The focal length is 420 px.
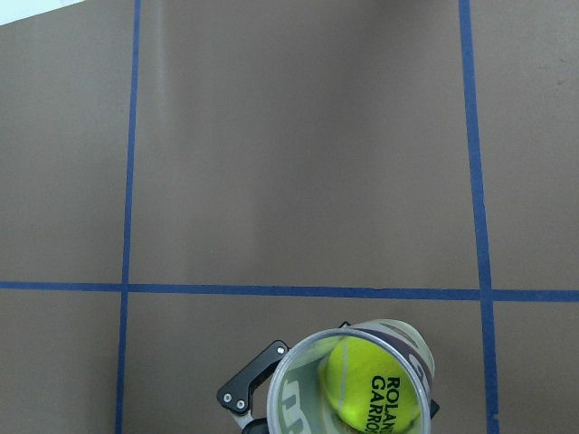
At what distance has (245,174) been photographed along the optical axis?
1.575 ft

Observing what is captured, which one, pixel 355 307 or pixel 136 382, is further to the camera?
pixel 136 382

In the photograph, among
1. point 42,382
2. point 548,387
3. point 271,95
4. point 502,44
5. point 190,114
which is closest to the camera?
point 548,387

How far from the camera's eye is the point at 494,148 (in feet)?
1.279

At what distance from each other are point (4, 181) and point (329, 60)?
1.681 ft

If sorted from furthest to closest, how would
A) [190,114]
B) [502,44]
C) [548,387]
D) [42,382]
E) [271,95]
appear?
[42,382] → [190,114] → [271,95] → [502,44] → [548,387]

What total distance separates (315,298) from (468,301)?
0.146 metres

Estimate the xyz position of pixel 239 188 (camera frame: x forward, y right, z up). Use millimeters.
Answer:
(481, -58, 31)

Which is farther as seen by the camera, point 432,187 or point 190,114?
point 190,114

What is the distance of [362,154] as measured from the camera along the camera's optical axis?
1.425 ft

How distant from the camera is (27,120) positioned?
620 millimetres

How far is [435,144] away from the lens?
0.409 m

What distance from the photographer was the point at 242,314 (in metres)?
0.460

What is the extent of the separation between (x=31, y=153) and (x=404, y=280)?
0.553 m

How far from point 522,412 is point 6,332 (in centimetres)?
64.2

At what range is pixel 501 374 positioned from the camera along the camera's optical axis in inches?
14.39

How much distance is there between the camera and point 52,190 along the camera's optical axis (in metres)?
0.586

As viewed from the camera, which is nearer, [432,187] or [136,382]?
[432,187]

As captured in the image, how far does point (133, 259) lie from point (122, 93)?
0.734ft

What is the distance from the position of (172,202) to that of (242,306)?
0.157 metres

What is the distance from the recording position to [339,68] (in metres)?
0.454

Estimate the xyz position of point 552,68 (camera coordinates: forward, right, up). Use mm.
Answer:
(380, 240, 135)

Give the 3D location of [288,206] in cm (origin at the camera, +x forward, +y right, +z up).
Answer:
(45.7, -0.2, 1.0)
